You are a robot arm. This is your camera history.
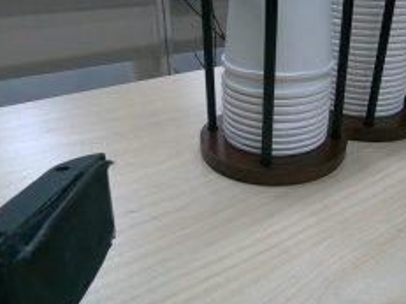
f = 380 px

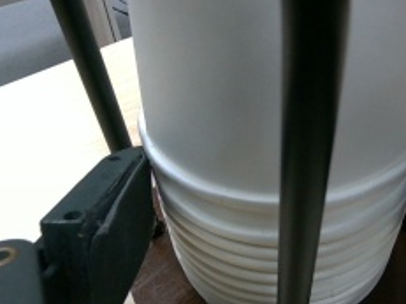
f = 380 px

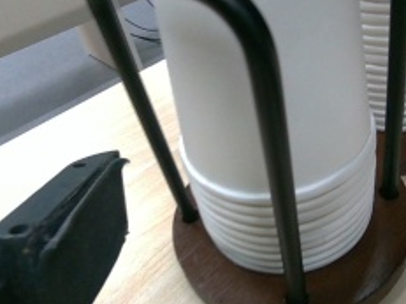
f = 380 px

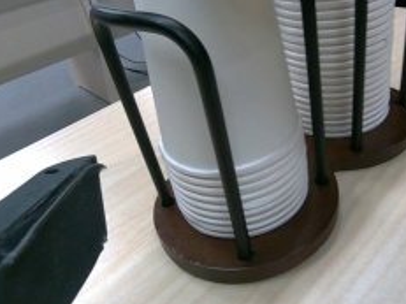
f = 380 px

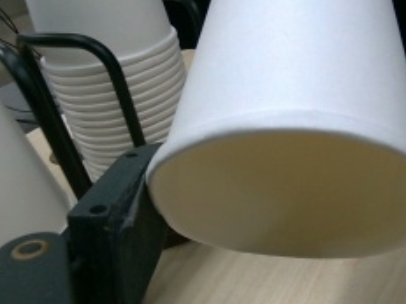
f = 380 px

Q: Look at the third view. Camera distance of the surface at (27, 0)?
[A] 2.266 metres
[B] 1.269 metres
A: B
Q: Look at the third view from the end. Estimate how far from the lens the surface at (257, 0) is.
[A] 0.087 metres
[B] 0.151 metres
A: A
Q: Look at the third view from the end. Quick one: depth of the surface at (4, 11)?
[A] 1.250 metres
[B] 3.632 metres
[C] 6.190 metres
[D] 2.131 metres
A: A
